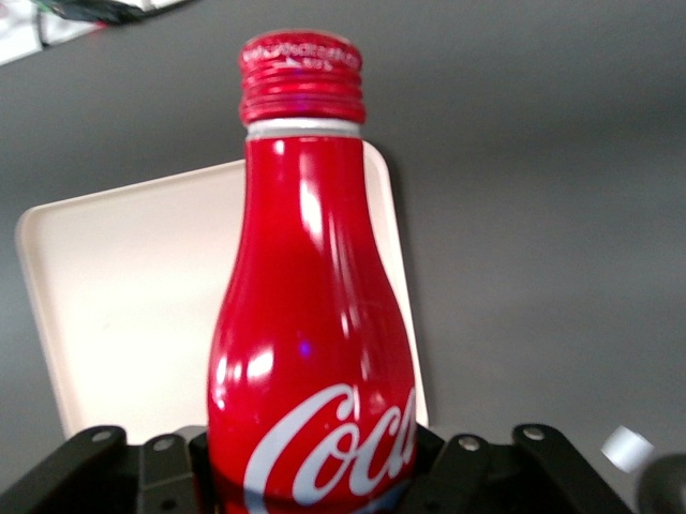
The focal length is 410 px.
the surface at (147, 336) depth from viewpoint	38.7 centimeters.
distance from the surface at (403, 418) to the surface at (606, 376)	27.5 centimeters.
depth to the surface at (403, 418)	9.7 centimeters.
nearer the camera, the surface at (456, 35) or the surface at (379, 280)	The surface at (379, 280).
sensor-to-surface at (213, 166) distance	35.4 centimeters.
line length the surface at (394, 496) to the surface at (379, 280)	4.7 centimeters.
